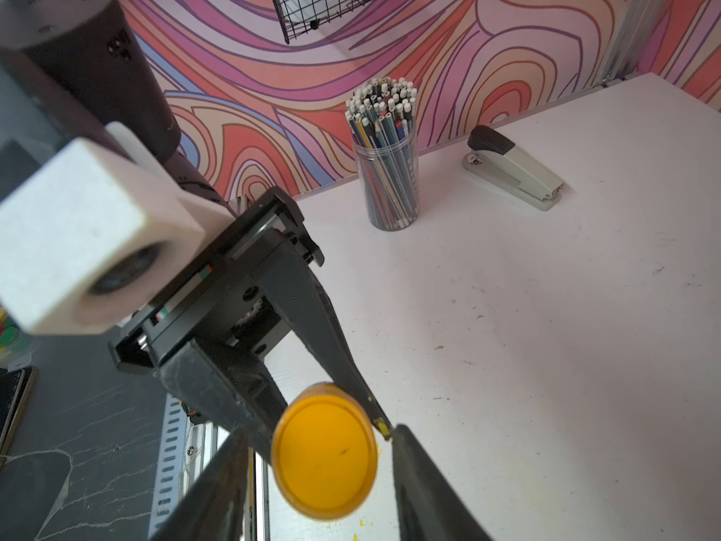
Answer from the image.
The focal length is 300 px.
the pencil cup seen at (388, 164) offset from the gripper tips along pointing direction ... 35.0 centimetres
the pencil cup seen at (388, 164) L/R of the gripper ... right
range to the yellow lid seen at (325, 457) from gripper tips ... 0.4 centimetres
